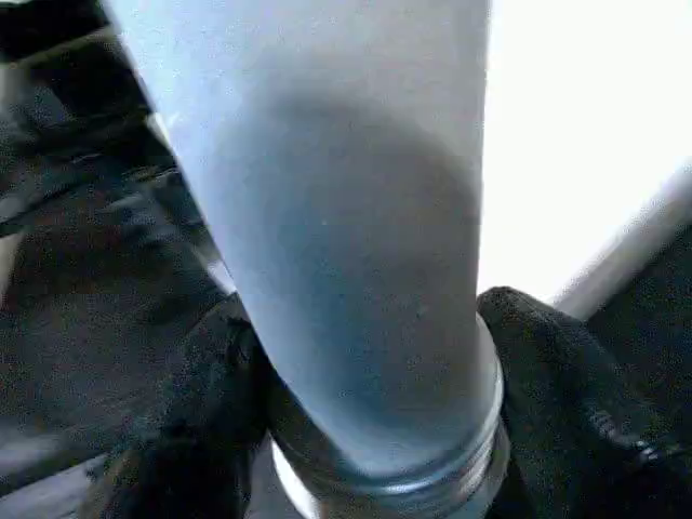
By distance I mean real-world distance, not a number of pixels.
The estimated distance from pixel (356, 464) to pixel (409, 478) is 1 cm.
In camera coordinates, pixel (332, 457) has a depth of 8 cm.
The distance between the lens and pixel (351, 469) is 8 cm.
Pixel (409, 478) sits 8 cm from the camera.
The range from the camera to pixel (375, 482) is 8 cm.
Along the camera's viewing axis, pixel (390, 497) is 8 cm out.
